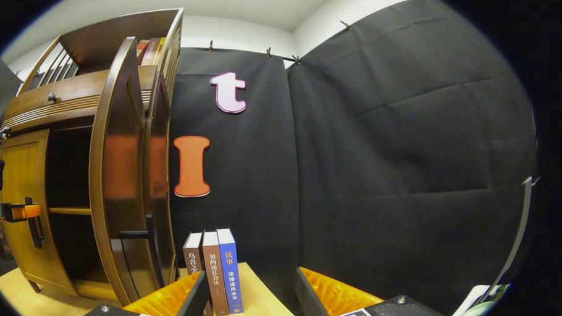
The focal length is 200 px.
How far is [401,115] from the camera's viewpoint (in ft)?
2.003

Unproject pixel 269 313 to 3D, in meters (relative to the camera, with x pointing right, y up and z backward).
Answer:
(-0.006, -0.490, -0.392)

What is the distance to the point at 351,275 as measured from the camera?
64.9 centimetres

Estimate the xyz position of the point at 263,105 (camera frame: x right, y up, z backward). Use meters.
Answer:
(-0.089, 0.331, -1.063)

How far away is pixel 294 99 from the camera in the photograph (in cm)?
119.2

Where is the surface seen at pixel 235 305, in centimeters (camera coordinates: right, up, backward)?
(-10.5, -46.7, -39.4)

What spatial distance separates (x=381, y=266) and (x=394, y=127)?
56.8 centimetres

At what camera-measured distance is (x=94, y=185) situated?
0.297ft

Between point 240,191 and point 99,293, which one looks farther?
point 240,191

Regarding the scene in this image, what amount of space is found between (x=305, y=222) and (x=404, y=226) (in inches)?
21.59

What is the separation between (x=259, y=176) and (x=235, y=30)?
203.7 centimetres

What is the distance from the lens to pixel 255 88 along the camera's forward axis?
1.077m

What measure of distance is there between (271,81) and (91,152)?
3.839 ft

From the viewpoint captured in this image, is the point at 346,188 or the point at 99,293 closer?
the point at 99,293

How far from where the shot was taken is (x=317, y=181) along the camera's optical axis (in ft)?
3.152

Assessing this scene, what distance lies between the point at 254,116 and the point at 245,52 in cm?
57.9

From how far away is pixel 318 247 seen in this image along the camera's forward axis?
85.4 cm

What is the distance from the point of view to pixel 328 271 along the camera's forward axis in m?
0.763

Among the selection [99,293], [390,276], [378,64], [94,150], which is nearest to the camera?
[94,150]

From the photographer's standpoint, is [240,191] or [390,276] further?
[240,191]

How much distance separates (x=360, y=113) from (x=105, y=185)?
860 millimetres

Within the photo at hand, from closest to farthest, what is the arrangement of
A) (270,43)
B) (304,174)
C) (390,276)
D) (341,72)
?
(390,276), (341,72), (304,174), (270,43)

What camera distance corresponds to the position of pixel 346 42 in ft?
2.760
